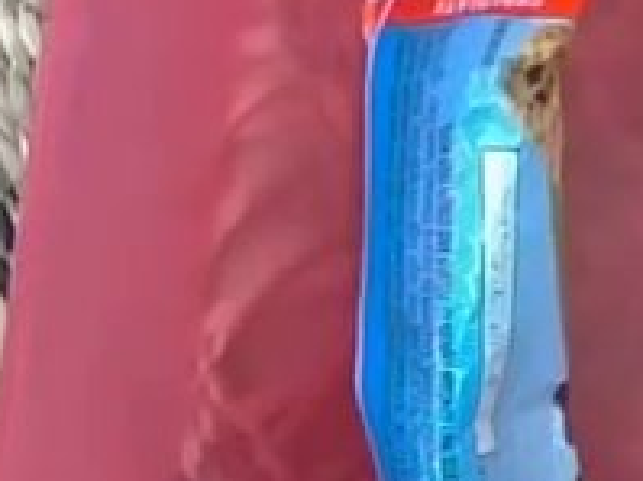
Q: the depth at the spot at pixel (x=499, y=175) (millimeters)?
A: 154 millimeters
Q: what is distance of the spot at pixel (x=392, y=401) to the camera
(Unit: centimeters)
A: 15.8 centimeters
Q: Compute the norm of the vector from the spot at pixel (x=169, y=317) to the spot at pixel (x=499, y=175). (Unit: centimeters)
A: 6.0 centimeters
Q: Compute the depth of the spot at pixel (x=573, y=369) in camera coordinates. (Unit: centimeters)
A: 18.1 centimeters
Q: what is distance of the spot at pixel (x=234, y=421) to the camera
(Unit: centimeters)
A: 18.6 centimeters
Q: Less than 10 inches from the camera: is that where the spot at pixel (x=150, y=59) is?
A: yes
